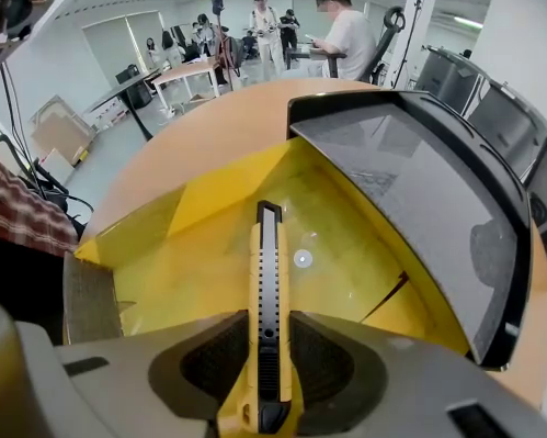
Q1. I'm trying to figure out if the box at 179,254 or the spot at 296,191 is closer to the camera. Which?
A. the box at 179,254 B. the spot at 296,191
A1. A.

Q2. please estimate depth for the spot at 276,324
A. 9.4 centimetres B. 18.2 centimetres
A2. A.

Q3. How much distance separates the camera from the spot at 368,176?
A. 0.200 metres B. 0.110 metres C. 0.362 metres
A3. B.

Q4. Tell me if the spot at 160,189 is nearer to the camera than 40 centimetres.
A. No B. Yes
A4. B.

